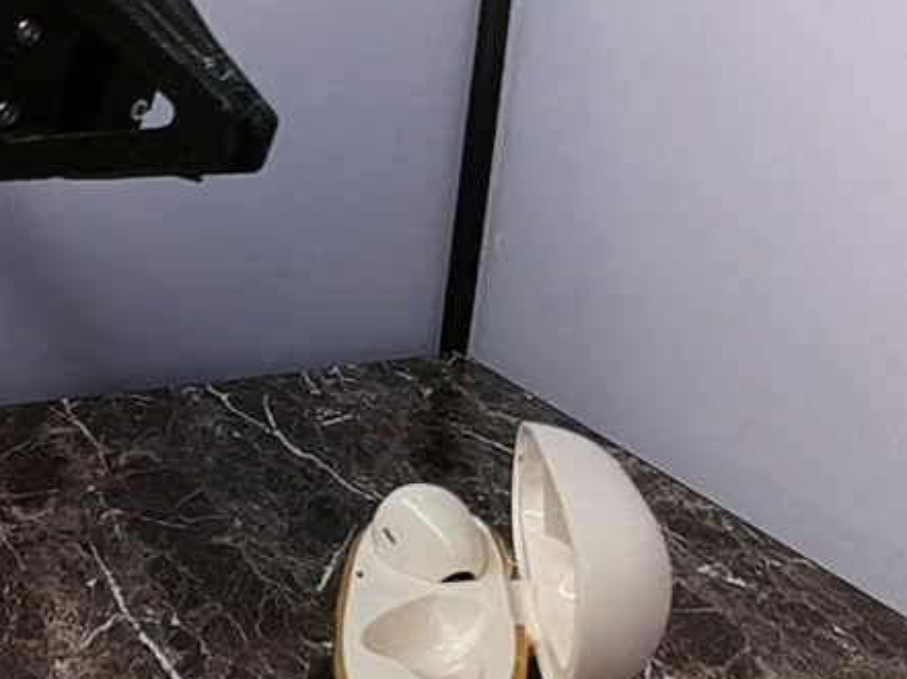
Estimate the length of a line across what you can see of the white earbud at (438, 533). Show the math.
Physical span ≈ 1.5 cm
Edge pixels: (371, 533), (480, 533)
Span in the image = 480 - 371 = 109 px
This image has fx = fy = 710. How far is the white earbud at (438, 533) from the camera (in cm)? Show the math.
Distance from the camera = focal length × physical span / span in the image = 710 × 1.5 / 109 = 9.8 cm
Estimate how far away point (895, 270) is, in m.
0.491
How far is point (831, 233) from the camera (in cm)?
53.9
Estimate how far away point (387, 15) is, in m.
0.798
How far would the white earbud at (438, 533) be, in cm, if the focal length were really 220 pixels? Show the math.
Distance from the camera = focal length × physical span / span in the image = 220 × 1.5 / 109 = 3.0 cm
